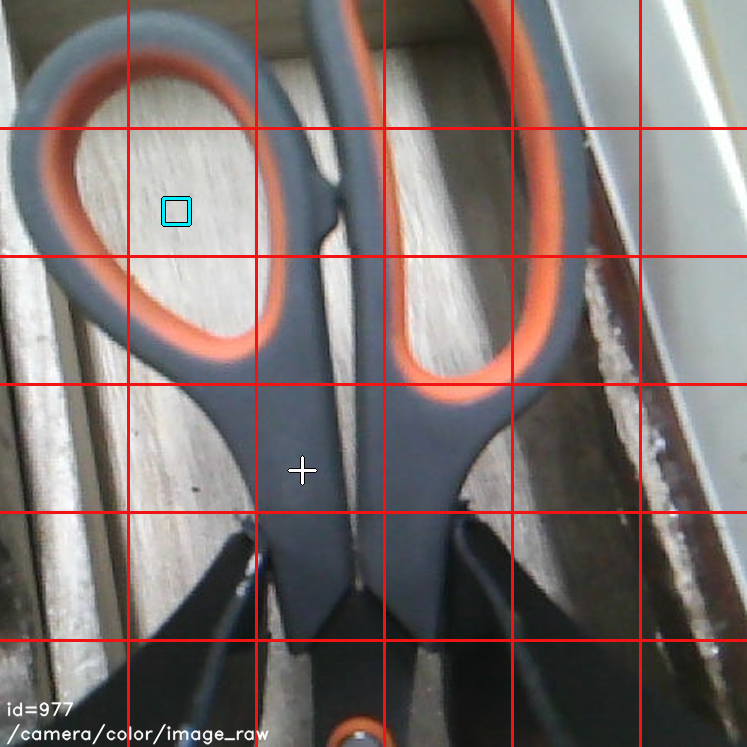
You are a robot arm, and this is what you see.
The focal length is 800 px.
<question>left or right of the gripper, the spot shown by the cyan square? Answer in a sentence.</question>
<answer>Pretty sure it's left.</answer>
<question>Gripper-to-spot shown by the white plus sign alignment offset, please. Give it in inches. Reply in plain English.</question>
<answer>0.3 in left and 0.9 in up to line up with the spot shown by the white plus sign.</answer>
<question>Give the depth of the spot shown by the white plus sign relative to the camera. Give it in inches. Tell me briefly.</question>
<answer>4.0 in, roughly.</answer>
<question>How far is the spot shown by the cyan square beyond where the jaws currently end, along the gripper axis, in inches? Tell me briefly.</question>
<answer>About 4.7 in along the axis.</answer>
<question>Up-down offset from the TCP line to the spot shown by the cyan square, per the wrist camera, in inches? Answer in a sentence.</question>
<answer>Move 1.4 in up.</answer>
